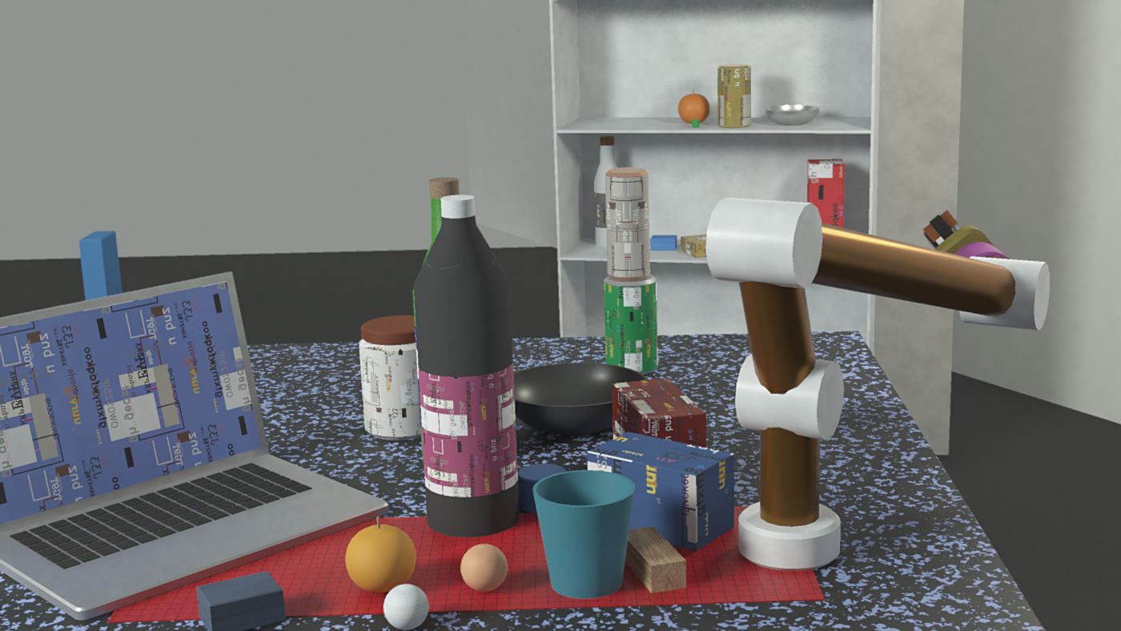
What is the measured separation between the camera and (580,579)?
1246 millimetres

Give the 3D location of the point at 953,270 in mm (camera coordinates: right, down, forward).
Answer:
(362, -42, 1379)

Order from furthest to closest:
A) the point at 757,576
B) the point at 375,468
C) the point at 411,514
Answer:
the point at 375,468 > the point at 411,514 > the point at 757,576

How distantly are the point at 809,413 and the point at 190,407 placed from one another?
25.89 inches

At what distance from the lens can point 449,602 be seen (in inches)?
49.37

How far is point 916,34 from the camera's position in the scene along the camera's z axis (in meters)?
3.189

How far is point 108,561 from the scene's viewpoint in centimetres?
133.3

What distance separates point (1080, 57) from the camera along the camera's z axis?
11.606 ft

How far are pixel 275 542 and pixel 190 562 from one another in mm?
79

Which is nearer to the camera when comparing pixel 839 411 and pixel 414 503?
pixel 839 411

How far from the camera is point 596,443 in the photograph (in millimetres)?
1637

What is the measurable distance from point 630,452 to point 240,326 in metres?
0.467

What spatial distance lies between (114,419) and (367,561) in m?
0.382

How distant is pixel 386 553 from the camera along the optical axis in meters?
1.252

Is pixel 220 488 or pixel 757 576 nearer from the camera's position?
pixel 757 576

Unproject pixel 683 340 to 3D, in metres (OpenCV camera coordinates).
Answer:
(0.167, 0.034, 2.034)

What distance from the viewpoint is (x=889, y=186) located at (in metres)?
3.271

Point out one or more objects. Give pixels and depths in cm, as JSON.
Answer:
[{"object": "cup", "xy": [584, 530], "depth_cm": 122.7}, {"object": "can", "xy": [631, 323], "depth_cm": 185.5}]
